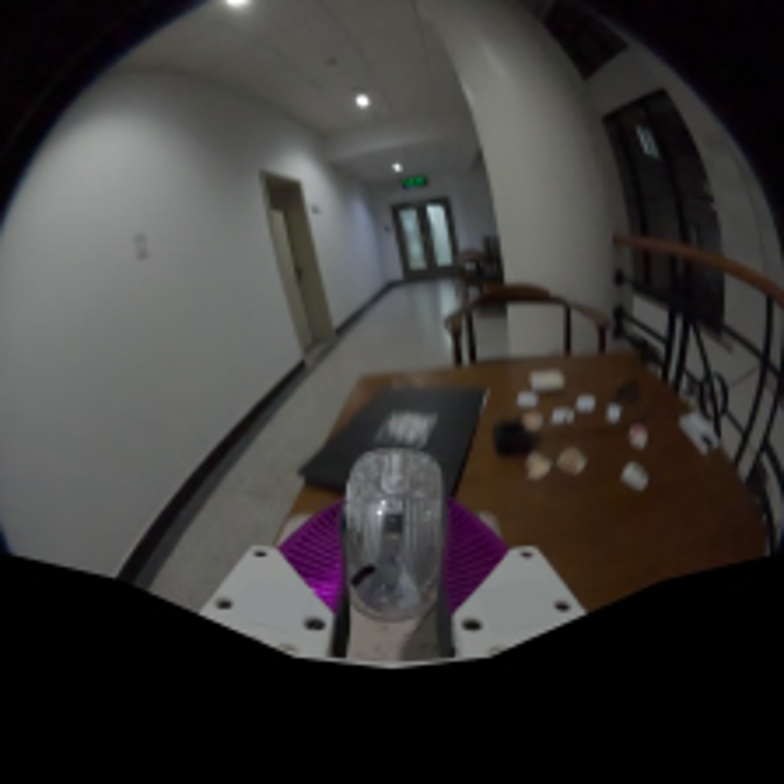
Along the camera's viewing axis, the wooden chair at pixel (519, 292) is 123.0 centimeters out.
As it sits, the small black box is 3.1 centimeters tall.
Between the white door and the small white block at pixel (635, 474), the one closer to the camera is the small white block.
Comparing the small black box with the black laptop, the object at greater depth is the black laptop.
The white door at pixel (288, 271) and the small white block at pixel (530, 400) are 336.8 centimeters apart.
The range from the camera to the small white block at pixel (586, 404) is 47.8 centimeters.
